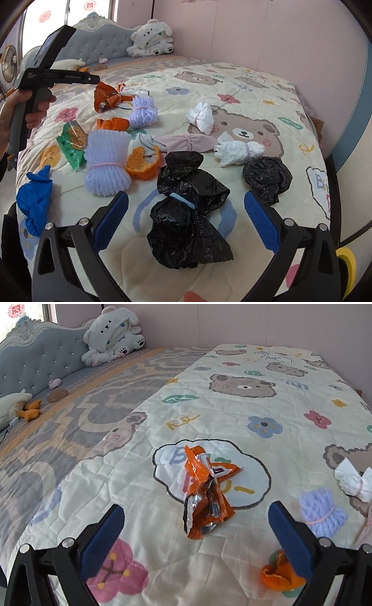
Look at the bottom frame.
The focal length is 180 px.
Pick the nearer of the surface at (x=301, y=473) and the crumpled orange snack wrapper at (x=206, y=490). The crumpled orange snack wrapper at (x=206, y=490) is nearer.
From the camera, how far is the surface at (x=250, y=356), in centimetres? That's 92.3 centimetres.
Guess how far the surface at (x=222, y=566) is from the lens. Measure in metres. Roughly 0.163 metres.
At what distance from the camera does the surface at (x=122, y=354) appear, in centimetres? The surface at (x=122, y=354) sits about 143.5 centimetres away.
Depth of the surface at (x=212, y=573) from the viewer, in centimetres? That's 15.7 centimetres.
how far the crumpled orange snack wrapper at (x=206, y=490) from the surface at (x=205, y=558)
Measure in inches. The distance is about 3.1 inches.
